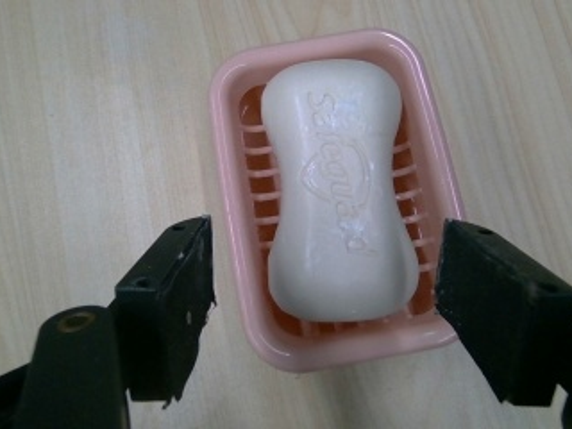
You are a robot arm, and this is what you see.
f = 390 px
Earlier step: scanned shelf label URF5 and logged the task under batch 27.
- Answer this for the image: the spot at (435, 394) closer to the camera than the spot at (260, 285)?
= No.
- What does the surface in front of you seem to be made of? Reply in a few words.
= Light-coloured wood or wood-effect laminate
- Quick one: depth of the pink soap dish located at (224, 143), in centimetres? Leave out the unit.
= 14.4
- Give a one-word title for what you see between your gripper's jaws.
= Soap
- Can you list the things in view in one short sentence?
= I can see a white bar of soap in a pink soap dish on a wood-grain surface, with my black gripper jaws on either side.
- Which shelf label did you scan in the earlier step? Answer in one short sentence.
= I scanned shelf label URF5.
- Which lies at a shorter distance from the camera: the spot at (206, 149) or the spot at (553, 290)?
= spot at (553, 290)
